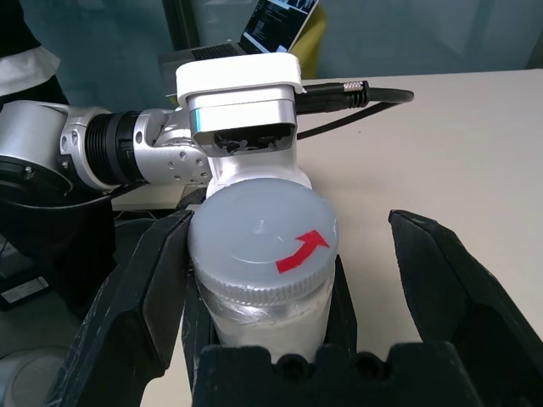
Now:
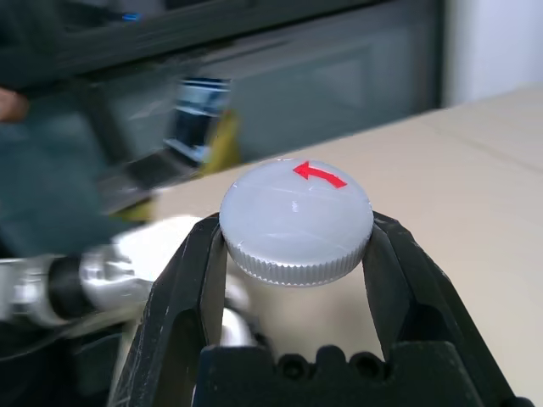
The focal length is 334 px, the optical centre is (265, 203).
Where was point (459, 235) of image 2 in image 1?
out of view
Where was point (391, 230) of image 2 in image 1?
on the gripper
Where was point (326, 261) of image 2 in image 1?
moved
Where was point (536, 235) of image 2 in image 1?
out of view
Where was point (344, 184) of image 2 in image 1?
moved
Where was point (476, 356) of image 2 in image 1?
on the gripper
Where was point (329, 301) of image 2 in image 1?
[383, 248]
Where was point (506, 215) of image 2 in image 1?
out of view
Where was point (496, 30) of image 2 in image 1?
out of view
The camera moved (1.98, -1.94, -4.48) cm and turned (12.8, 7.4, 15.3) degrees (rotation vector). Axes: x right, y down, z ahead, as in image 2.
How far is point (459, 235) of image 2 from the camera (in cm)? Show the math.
Match in image 1: out of view, so can't triangulate
Depth by eye: about 40.8 cm
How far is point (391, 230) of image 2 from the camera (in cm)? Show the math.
Match in image 1: it moves with the camera, so can't triangulate
Depth by eye: about 10.6 cm
